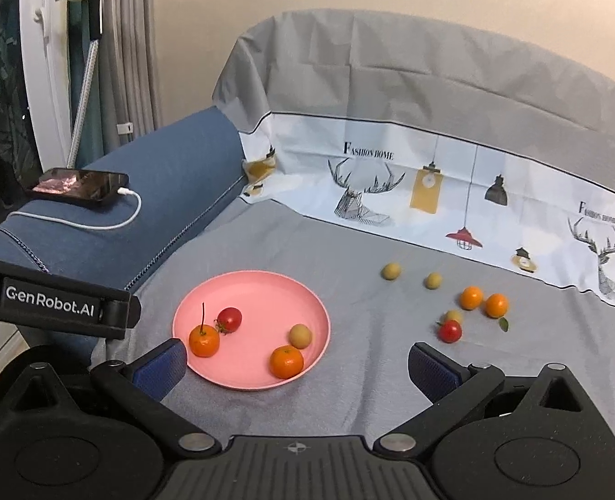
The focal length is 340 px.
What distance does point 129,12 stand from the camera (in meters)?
0.76

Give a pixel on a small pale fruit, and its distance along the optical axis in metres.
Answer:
(453, 317), 0.457 metres

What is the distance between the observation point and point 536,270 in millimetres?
582

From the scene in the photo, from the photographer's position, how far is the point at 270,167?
0.79 metres

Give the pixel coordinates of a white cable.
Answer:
(100, 227)

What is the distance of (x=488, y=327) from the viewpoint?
0.46 m

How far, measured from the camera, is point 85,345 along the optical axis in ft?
1.12

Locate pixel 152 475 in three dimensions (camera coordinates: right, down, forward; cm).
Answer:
(-2.6, 3.7, 4.3)

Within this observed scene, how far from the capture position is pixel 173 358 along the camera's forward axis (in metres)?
0.11

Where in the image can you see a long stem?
(202, 321)

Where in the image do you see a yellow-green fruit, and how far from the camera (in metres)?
[299,335], 0.418 metres

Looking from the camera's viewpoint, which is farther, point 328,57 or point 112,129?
point 112,129

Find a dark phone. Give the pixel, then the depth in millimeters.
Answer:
(76,183), 396 millimeters

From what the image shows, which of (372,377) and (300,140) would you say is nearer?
(372,377)

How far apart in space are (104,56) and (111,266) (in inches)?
26.38

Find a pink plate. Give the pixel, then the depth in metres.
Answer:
[256,291], 0.491 metres

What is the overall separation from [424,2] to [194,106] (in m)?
0.80

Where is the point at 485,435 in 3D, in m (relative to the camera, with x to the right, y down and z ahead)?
(0.036, 0.036, 0.054)

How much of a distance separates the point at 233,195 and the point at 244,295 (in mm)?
322

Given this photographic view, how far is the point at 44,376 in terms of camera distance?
0.07 m

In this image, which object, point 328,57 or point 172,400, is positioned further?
point 328,57

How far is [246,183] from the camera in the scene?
78.1 centimetres

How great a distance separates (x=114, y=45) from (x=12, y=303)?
0.92 meters
